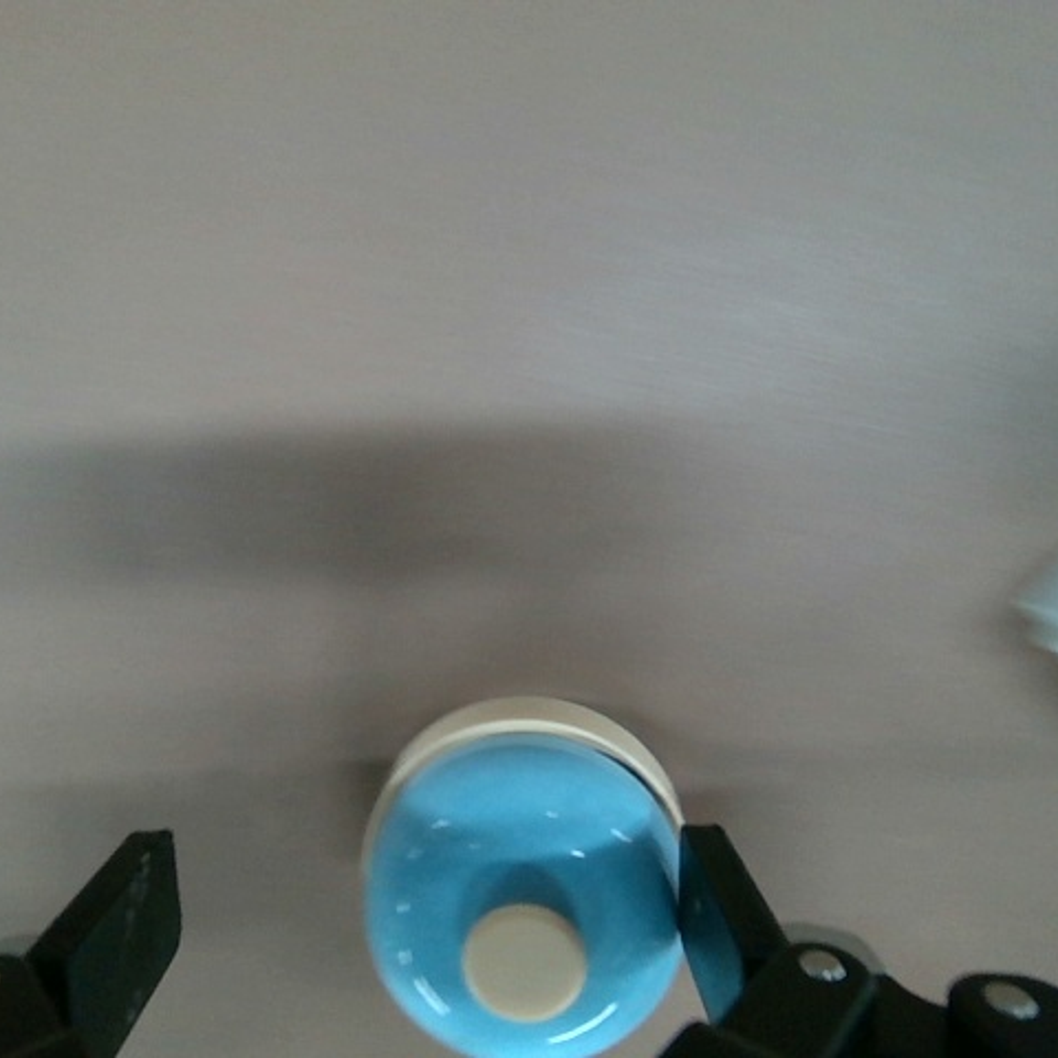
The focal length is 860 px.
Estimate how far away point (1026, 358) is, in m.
0.153
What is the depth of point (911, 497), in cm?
15.7
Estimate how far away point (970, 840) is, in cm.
16.5
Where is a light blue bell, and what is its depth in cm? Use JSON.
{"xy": [523, 913], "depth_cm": 13.3}
